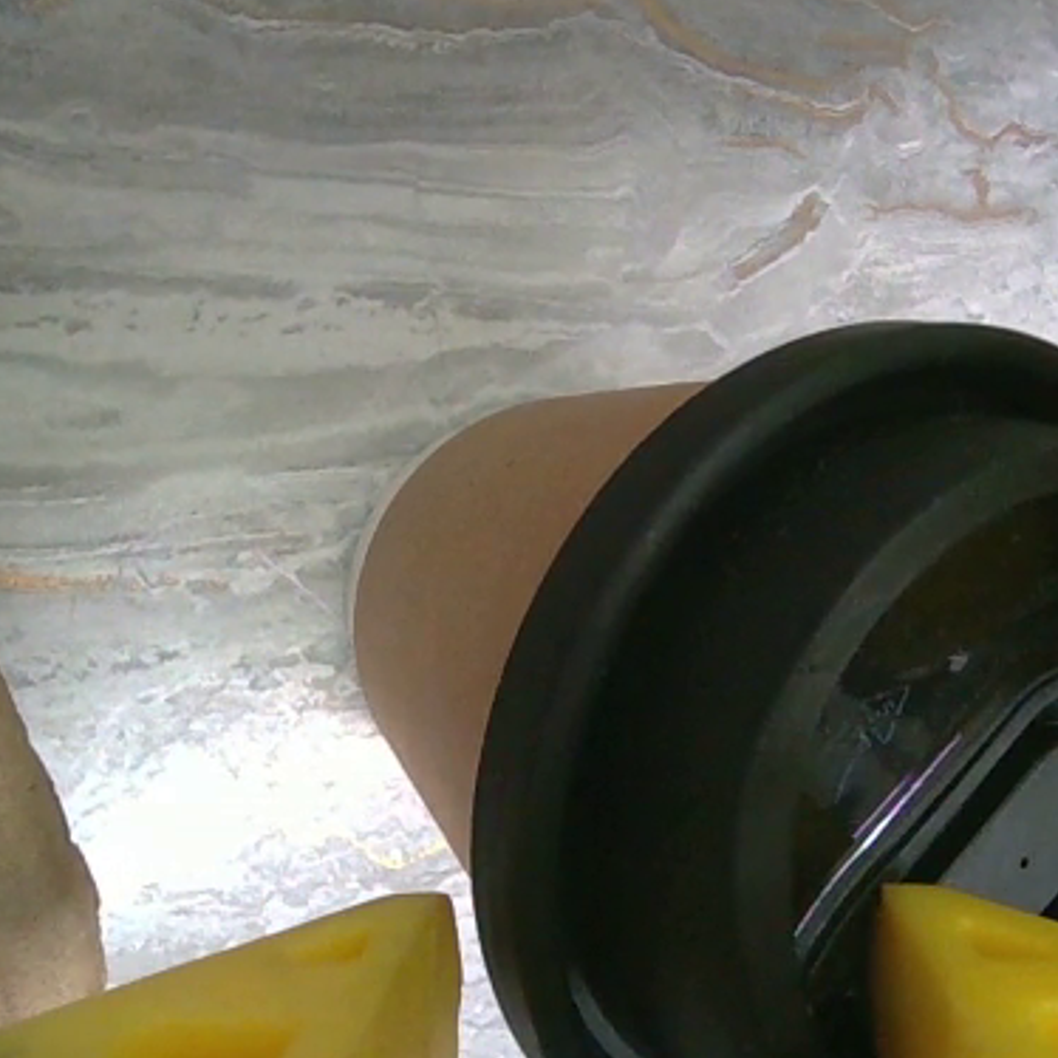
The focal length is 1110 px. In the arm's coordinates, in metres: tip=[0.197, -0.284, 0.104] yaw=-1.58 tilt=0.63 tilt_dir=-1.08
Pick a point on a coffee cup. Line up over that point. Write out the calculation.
Coffee cup: at (671, 705)
Where the gripper would land: (657, 951)
Error right in the image ~ 0.000 m
Error up in the image ~ 0.023 m
Image right, in the arm's axes = (cos(yaw), sin(yaw)) = (cos(-1.58), sin(-1.58)) = (-0.009, -1.000)
Image up, in the arm's axes = (-sin(yaw), cos(yaw)) = (1.000, -0.009)
Move = error right * image right + error up * image up = 0.000 * (-0.009, -1.000) + 0.023 * (1.000, -0.009) = (0.023, 0.000) m
New position = tip + move = (0.197, -0.284) + (0.023, 0.000) = (0.220, -0.284) m
Length of the move = sqrt(0.023**2 + 0.000**2) = 0.023 m
Lined up before the move (within 0.02 m)? 0.023 >= 0.02, so no
